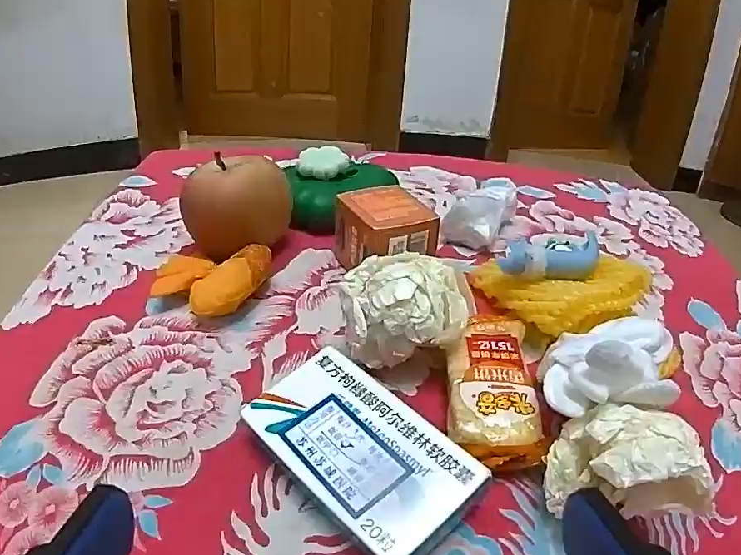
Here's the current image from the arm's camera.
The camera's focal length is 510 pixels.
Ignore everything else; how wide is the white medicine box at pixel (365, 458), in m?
0.050 metres.

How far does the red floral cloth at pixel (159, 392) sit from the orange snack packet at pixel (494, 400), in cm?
15.2 centimetres.

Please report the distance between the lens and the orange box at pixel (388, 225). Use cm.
27.0 centimetres.

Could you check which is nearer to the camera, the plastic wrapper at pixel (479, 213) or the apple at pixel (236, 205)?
The apple.

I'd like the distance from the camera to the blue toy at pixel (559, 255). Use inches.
10.5 inches.

